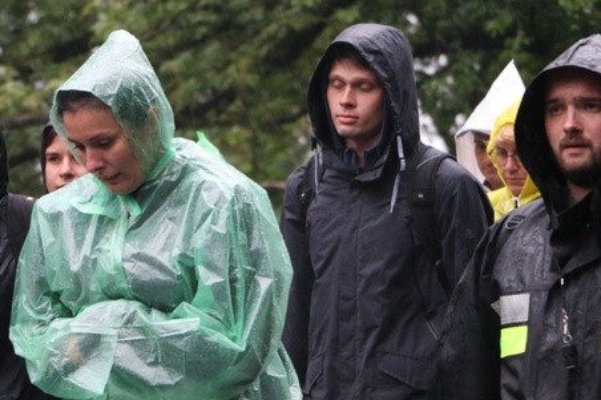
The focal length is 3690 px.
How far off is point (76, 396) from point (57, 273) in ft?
1.77

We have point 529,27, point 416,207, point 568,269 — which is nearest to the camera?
point 568,269

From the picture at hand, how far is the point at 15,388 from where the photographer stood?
1075 centimetres

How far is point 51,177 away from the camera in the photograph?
1502 cm

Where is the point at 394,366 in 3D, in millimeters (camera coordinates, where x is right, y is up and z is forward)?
(302, -536, 11885)

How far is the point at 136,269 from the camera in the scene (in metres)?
10.4

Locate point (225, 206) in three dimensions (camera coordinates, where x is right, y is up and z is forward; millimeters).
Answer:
(-214, -19, 10506)

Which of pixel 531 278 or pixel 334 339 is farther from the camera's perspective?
pixel 334 339

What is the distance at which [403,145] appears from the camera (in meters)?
12.4

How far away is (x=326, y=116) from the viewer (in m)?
13.0

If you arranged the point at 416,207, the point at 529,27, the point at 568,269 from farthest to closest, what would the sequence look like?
the point at 529,27 > the point at 416,207 > the point at 568,269

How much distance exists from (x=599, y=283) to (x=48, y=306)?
2154 mm

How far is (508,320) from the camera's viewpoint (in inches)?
367

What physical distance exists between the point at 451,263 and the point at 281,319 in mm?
1411

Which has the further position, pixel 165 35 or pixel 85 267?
pixel 165 35

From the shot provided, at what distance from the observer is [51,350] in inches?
402

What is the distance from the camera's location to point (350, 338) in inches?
475

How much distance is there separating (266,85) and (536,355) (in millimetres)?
22070

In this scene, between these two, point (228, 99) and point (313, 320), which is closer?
point (313, 320)

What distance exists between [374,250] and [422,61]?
716 inches

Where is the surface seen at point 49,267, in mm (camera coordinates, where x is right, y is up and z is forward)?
(-726, -196, 10665)

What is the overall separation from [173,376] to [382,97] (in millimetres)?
2777

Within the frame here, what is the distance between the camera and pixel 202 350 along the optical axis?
10.1m
